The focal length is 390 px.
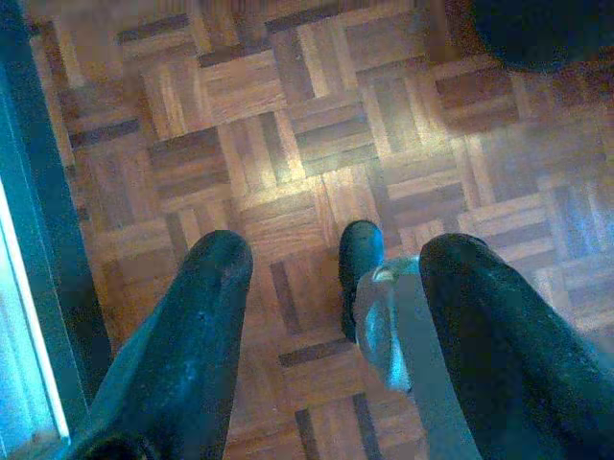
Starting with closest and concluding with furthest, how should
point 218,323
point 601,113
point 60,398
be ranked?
point 218,323
point 60,398
point 601,113

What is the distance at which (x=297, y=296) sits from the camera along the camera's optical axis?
2.150ft

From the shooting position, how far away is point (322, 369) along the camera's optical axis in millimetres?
654

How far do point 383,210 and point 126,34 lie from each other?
0.53 meters

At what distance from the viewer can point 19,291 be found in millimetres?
499

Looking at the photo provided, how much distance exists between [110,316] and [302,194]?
388 millimetres

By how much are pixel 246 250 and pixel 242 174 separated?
0.58 m

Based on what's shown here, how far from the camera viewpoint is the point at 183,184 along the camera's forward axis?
660mm

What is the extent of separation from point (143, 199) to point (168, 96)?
183 millimetres

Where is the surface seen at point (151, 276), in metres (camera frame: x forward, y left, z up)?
(0.664, 0.263, -0.075)

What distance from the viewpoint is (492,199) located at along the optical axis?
64.6 centimetres

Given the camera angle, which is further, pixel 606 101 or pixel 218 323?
pixel 606 101

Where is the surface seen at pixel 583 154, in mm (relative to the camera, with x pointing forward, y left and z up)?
(639, -469, 131)

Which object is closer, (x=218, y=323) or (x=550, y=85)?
(x=218, y=323)

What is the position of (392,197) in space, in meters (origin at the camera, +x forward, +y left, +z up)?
(0.649, -0.147, 0.058)

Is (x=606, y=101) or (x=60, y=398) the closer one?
(x=60, y=398)

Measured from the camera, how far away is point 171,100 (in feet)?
2.17

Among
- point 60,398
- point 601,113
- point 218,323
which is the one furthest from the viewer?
point 601,113

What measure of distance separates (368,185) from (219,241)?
0.58 metres

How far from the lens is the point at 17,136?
1.826 feet

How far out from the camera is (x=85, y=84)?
0.66 meters

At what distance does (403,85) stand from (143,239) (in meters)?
0.51

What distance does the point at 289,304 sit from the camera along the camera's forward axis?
2.154ft
